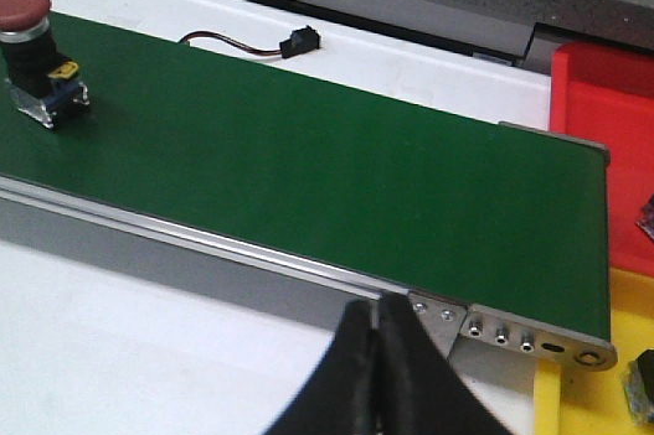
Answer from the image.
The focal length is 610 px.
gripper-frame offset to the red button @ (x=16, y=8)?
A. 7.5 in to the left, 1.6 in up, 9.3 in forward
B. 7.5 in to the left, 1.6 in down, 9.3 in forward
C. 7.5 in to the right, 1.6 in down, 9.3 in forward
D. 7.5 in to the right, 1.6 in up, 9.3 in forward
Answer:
A
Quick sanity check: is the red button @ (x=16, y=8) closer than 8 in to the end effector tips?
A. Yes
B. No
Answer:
B
